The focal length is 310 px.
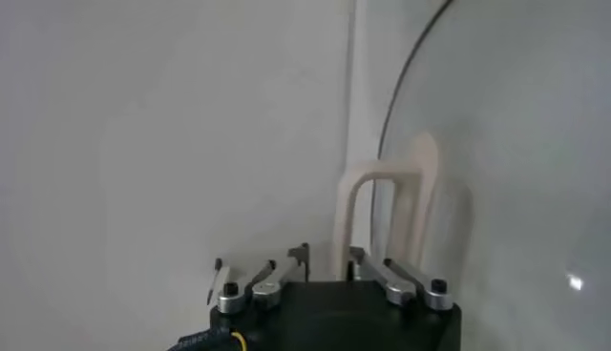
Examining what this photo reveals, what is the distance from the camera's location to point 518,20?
14.3 cm

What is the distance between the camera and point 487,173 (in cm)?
16.6

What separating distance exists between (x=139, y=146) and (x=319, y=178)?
281 mm

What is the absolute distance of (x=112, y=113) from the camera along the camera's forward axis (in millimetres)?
453

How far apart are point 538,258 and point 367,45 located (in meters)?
0.323

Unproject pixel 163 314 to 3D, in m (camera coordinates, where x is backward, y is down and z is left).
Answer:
(-0.577, 0.252, 0.269)

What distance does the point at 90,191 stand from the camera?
48.7 centimetres

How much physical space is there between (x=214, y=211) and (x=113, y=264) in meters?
0.203

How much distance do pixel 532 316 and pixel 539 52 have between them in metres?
0.115

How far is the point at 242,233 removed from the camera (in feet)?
1.763

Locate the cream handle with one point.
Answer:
(382,205)

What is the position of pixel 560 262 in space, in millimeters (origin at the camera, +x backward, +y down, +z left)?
(-124, 34, -101)

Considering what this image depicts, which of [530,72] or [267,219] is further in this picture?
[267,219]

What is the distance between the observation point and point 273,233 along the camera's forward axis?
54.3 cm

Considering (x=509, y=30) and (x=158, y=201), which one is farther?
(x=158, y=201)

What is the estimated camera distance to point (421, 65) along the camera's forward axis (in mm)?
239

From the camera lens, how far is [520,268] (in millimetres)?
144

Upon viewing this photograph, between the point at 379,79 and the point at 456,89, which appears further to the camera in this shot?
the point at 379,79
